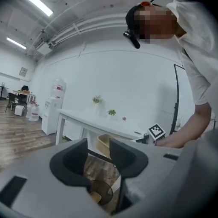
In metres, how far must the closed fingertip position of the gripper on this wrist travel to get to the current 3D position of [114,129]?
0.353

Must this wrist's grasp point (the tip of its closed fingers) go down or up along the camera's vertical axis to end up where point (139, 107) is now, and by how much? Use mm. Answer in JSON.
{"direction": "up", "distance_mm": 72}

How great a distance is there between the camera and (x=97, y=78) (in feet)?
3.770

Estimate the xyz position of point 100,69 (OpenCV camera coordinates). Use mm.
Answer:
(-145, -800, 1155)

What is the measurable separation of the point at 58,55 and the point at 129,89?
2.922m

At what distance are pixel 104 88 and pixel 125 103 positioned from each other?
1.467ft

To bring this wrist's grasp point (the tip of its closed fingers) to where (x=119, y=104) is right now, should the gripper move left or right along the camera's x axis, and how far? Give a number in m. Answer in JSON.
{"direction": "right", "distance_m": 0.173}

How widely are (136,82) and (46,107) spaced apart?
73.53 inches

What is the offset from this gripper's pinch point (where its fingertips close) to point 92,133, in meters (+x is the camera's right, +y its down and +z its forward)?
(-0.273, 0.401, 0.973)

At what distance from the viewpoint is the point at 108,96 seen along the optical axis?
1.082m

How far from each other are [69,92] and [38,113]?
1.449 metres

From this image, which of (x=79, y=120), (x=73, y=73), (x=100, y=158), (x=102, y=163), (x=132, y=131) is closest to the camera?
(x=79, y=120)

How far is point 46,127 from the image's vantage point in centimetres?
99.0

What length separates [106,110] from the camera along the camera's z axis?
1.072 meters

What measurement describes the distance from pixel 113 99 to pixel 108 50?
3.910ft

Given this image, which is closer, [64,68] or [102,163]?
[102,163]

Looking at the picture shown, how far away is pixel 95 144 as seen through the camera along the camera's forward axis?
105.6cm

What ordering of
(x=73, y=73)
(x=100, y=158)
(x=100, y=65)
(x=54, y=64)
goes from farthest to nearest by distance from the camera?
(x=54, y=64), (x=73, y=73), (x=100, y=65), (x=100, y=158)

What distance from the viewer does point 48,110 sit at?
1005mm

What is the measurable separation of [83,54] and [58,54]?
1.506 metres

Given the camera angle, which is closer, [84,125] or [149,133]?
[149,133]

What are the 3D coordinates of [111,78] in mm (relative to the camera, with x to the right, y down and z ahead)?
(61, -555, 1097)

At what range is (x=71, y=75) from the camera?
51.06 inches

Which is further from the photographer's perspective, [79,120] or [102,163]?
[102,163]

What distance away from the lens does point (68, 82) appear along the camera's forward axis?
129.8 centimetres

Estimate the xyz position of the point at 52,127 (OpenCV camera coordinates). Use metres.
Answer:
(-1.308, 0.469, 1.133)

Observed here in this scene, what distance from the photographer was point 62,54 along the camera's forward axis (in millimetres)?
1532
